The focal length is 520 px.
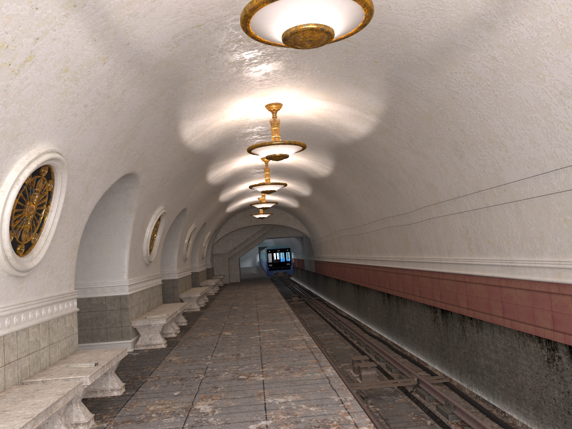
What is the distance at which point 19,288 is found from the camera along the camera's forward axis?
15.9ft

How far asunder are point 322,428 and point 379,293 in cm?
1046

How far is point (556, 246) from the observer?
5813 millimetres

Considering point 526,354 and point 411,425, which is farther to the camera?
point 411,425

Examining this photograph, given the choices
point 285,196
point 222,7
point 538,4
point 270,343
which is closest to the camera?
point 538,4

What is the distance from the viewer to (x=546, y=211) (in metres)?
5.86

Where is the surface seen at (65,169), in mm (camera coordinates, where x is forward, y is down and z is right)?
(5131, -440, -2175)

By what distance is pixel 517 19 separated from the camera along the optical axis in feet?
14.6

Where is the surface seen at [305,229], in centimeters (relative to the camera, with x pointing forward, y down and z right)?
(2802, 79, 106)

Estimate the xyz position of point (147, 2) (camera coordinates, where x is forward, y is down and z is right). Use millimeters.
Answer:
(4346, -1767, -1156)

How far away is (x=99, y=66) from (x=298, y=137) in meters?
6.81

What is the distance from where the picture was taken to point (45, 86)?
4189 mm

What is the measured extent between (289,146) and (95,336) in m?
4.66

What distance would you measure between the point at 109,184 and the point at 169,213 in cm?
511

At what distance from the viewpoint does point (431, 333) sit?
10557 mm

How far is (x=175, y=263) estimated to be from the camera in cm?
1509

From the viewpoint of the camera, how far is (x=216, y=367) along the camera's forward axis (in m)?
7.21

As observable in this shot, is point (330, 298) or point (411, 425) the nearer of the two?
point (411, 425)

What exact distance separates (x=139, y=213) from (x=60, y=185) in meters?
4.03

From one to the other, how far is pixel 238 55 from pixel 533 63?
10.8 feet

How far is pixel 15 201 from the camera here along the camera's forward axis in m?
4.50

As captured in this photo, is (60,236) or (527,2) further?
(60,236)

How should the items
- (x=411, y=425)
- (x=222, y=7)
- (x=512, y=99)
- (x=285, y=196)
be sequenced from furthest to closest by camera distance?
(x=285, y=196) > (x=411, y=425) > (x=512, y=99) > (x=222, y=7)
